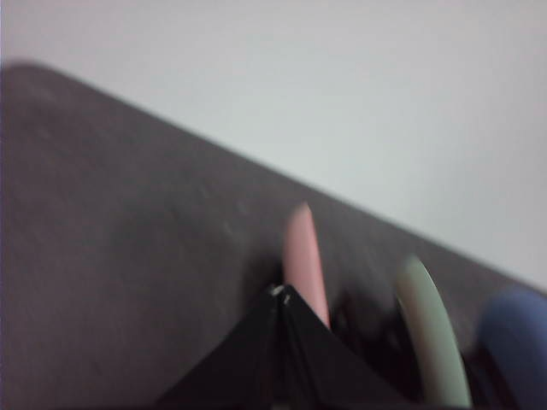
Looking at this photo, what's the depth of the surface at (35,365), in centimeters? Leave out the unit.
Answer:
30.5
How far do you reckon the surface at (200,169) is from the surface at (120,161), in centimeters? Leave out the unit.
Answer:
13.6
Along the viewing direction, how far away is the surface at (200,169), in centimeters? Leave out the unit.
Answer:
66.4
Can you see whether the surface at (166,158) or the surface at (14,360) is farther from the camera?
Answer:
surface at (166,158)
